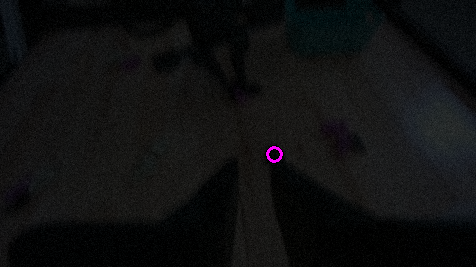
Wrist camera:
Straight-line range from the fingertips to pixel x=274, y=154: 18.8 cm.
